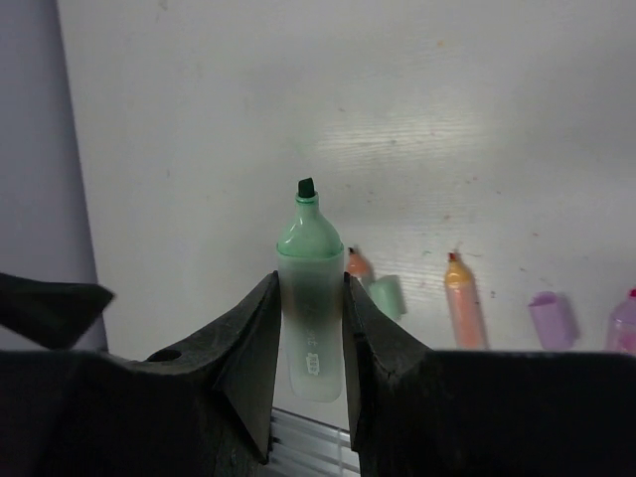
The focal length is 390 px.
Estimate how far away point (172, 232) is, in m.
0.55
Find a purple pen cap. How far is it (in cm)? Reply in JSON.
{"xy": [551, 315], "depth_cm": 30.9}
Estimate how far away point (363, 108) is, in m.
0.38
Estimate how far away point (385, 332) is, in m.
0.09
